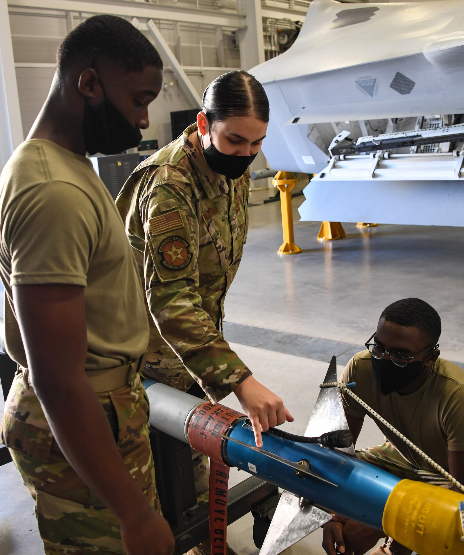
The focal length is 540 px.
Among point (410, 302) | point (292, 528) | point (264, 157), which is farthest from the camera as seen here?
point (264, 157)

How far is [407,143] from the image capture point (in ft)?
17.8

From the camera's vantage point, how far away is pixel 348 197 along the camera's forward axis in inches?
227

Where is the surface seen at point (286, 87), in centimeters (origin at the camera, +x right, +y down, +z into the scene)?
(62, -216, 609)

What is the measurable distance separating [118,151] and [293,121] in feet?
18.1

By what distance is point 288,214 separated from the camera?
6.75m

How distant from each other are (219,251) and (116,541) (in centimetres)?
90

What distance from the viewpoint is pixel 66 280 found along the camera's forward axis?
2.61 feet

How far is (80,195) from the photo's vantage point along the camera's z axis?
840 millimetres

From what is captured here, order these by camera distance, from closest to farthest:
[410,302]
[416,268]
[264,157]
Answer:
1. [410,302]
2. [416,268]
3. [264,157]

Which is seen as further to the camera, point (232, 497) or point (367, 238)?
point (367, 238)

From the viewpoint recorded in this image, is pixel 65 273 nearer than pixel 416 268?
Yes

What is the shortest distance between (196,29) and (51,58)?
3.85 m

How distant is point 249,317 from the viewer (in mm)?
4608

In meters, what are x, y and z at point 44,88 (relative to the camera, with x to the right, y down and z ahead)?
(-3.49, -3.52, 9.93)

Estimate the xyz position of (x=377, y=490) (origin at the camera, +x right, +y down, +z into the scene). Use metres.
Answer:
(0.30, 0.44, 1.10)

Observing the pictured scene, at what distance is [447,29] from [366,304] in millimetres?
2561

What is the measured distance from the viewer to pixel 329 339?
388 cm

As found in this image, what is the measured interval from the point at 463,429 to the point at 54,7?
32.4 feet

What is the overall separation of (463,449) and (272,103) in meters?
5.44

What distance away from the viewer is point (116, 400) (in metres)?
1.02

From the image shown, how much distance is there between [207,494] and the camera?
210 cm

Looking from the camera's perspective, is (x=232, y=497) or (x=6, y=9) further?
(x=6, y=9)
